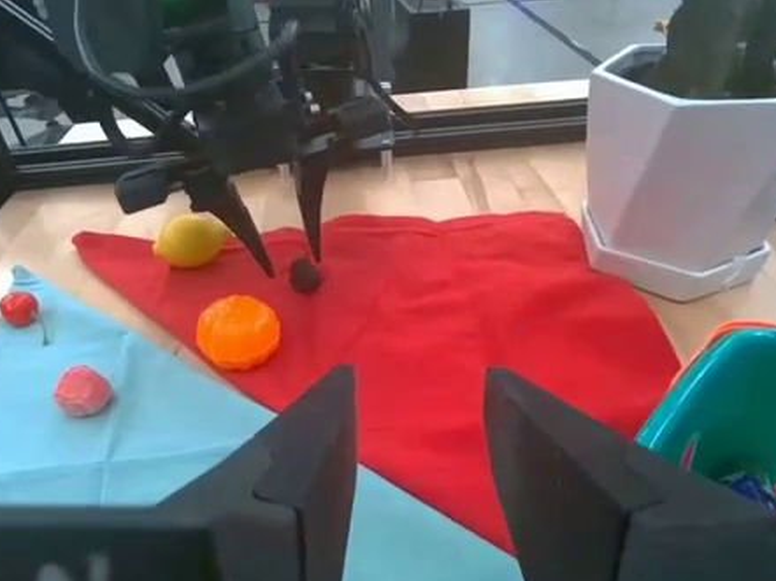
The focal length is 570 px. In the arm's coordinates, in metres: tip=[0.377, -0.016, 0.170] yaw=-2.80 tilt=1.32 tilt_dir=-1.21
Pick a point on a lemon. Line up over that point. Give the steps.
Lemon: pixel (194, 236)
Going straight down, the gripper lands: below the picture
Offset right in the picture ~ -0.154 m
Offset up in the picture ~ 0.322 m
Picture right, in the arm's axes = (cos(yaw), sin(yaw)) = (cos(-2.80), sin(-2.80)) = (-0.942, -0.335)
Picture up, in the arm's axes = (-sin(yaw), cos(yaw)) = (0.335, -0.942)
Move = offset right * picture right + offset up * picture up = -0.154 * (-0.942, -0.335) + 0.322 * (0.335, -0.942) = (0.253, -0.252) m
Goal = tip + move = (0.377, -0.016) + (0.253, -0.252) = (0.630, -0.268) m
Length of the move = sqrt(0.253**2 + (-0.252)**2) = 0.357 m
Lined up to begin with (within 0.02 m)? 0.357 >= 0.02, so no
